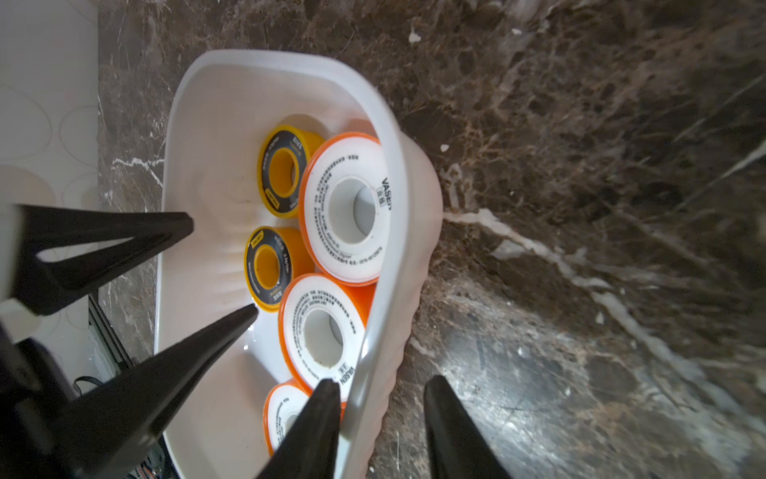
(1) For the orange-rimmed roll at (339,313) to reach the black-ringed yellow spool at (288,148), which vertical direction in the image does it need to move?
a: up
b: down
Solution: a
(2) State whether the fingertips appear to the right or left of the black-ringed yellow spool at (288,148) in the image.
a: right
b: left
Solution: a
(3) Which horizontal side of the orange-rimmed roll at (339,313) does the robot's hand occupy in the photo?
a: right
b: left
Solution: a
